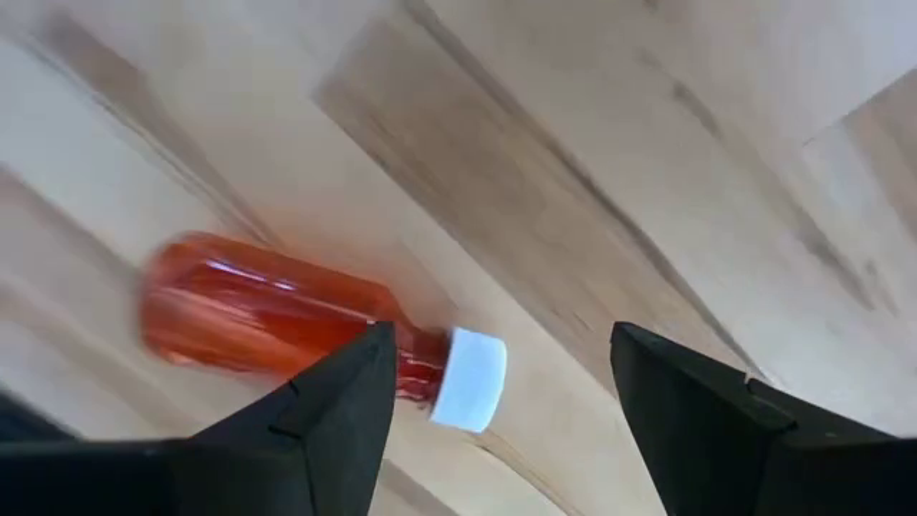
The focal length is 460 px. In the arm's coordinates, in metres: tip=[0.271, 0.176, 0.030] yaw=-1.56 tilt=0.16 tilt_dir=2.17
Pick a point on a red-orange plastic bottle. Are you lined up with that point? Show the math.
Red-orange plastic bottle: at (247, 310)
Going straight down, the gripper lands at: (514, 267)
Error right in the image ≈ -0.075 m
Error up in the image ≈ -0.007 m
Image right, in the arm's axes = (cos(yaw), sin(yaw)) = (cos(-1.56), sin(-1.56)) = (0.011, -1.000)
Image up, in the arm's axes = (-sin(yaw), cos(yaw)) = (1.000, 0.011)
Move = error right * image right + error up * image up = -0.075 * (0.011, -1.000) + (-0.007) * (1.000, 0.011) = (-0.008, 0.075) m
Goal = tip + move = (0.271, 0.176) + (-0.008, 0.075) = (0.263, 0.251) m
Length of the move = sqrt((-0.008)^2 + 0.075^2) = 0.075 m
Lined up (within 0.02 m)? 0.075 >= 0.02, so no
